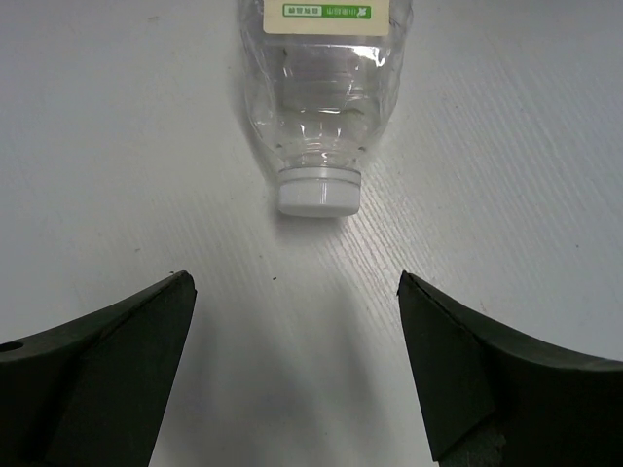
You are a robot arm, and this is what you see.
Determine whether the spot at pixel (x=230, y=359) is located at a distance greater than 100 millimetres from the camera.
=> yes
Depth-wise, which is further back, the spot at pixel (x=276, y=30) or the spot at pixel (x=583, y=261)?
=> the spot at pixel (x=583, y=261)
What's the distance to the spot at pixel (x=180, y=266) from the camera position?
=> 218 millimetres
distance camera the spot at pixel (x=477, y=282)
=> 220 millimetres
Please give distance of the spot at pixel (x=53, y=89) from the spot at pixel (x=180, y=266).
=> 134 millimetres
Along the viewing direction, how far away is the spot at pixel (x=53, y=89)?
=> 228 millimetres
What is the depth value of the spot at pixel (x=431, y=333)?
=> 109 millimetres
